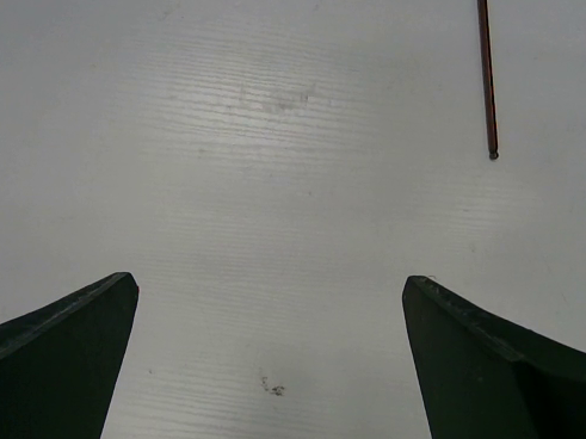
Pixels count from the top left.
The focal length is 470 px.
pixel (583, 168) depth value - 305 mm.
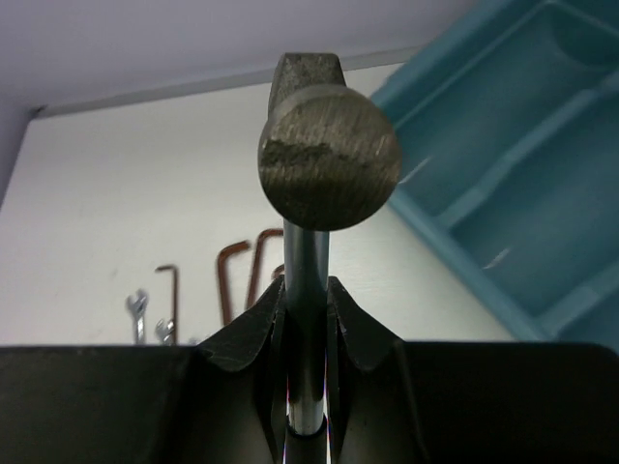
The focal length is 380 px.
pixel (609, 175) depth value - 356 mm.
